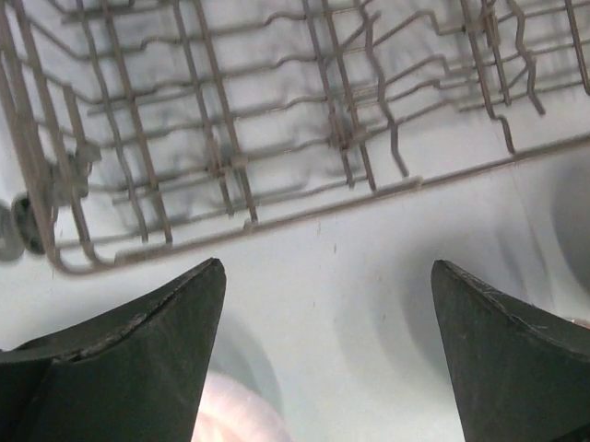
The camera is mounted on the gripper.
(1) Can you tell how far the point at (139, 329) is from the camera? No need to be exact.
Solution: 9 centimetres
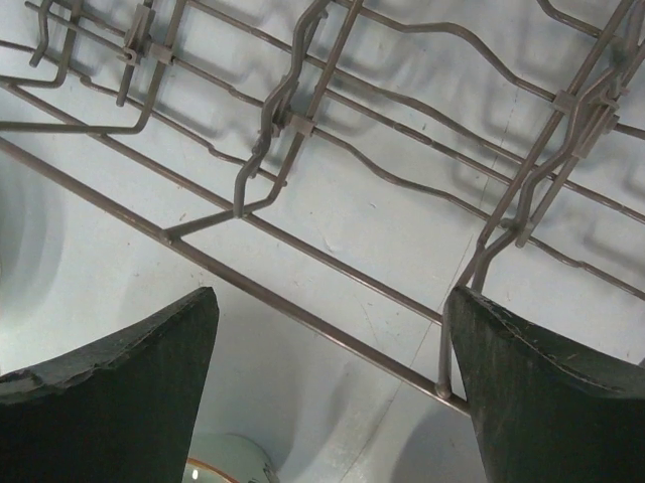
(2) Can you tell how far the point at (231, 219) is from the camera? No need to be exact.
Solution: 24 centimetres
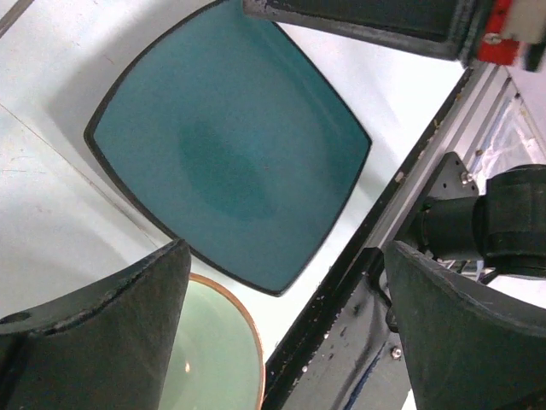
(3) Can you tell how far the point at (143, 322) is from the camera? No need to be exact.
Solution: 11 centimetres
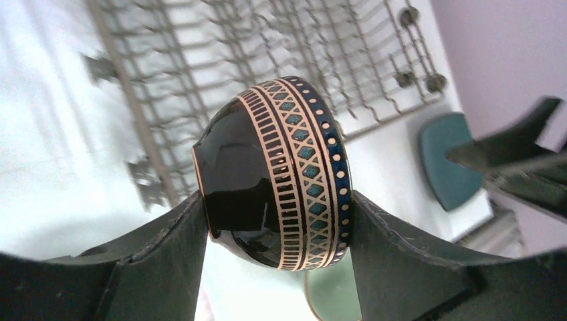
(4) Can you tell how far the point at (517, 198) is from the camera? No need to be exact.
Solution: 23 centimetres
